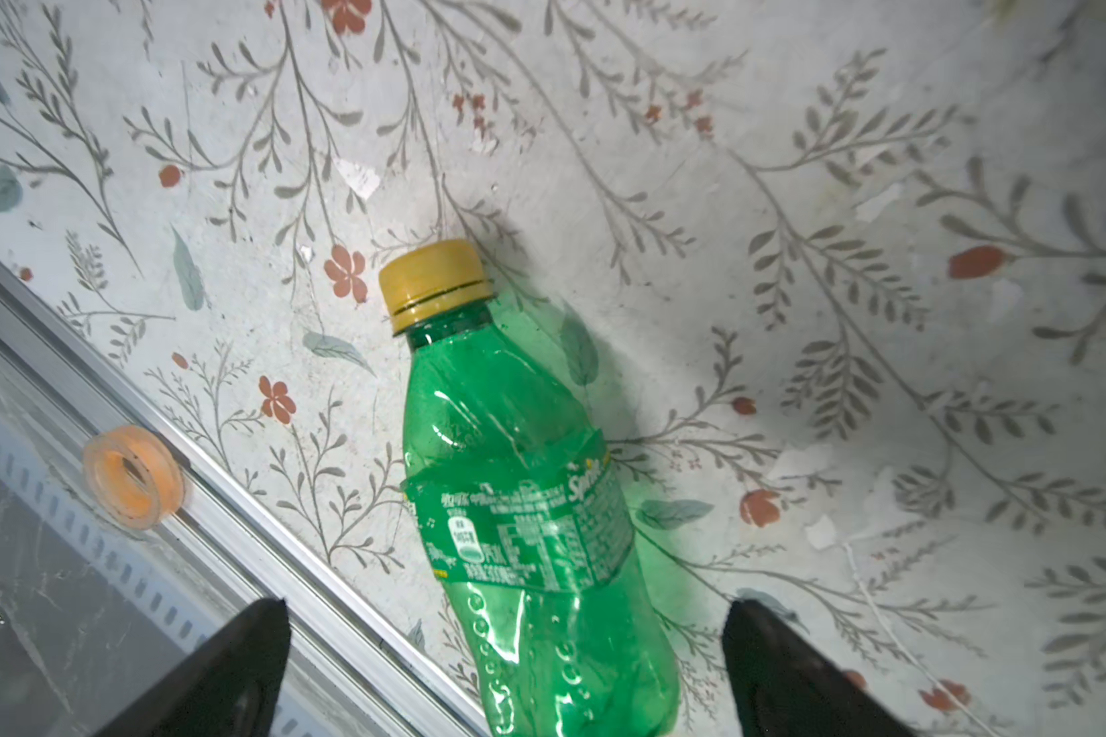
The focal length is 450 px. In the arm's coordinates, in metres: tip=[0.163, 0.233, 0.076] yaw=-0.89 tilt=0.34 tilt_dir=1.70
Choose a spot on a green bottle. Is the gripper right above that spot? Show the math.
Green bottle: pixel (528, 516)
Spot straight below the gripper: (529, 550)
Error right in the picture ≈ 0.000 m
Error up in the picture ≈ 0.009 m
Picture right, in the arm's axes = (cos(yaw), sin(yaw)) = (cos(-0.89), sin(-0.89)) = (0.629, -0.777)
Picture up, in the arm's axes = (-sin(yaw), cos(yaw)) = (0.777, 0.629)
Move = error right × picture right + error up × picture up = 0.000 × (0.629, -0.777) + 0.009 × (0.777, 0.629) = (0.007, 0.006) m
Goal = tip + move = (0.163, 0.233) + (0.007, 0.006) = (0.170, 0.239) m
Distance to move = √(0.007² + 0.006²) = 0.009 m
Lined up (within 0.02 m)? 0.009 < 0.02, so yes
